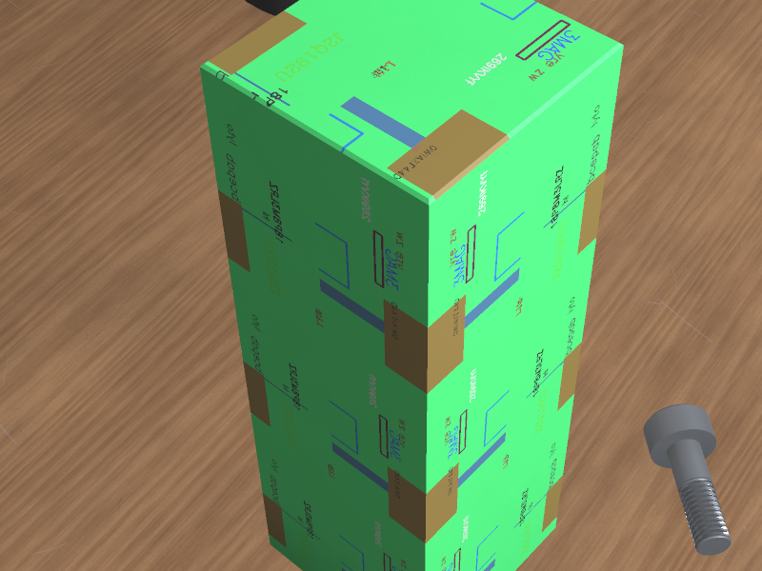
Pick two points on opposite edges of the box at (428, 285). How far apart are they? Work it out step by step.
Real span ≈ 9.5 cm
Edge pixels: (232, 285), (589, 285)
Span in the image = 589 − 232 = 357 px
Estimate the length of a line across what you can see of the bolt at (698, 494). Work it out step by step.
Real span ≈ 5.2 cm
Edge pixels: (669, 407), (718, 553)
Span in the image = √((718 − 669)² + (553 − 407)²) = 154 px
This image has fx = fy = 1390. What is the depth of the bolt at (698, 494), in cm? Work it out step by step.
Distance from the camera = focal length × real span / span in the image = 1390 × 5.2 / 154 = 46.9 cm
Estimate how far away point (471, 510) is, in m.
0.39
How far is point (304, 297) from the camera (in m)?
0.34
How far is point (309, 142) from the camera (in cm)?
29.8
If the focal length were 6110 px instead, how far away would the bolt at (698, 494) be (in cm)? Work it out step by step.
Distance from the camera = focal length × real span / span in the image = 6110 × 5.2 / 154 = 206.3 cm
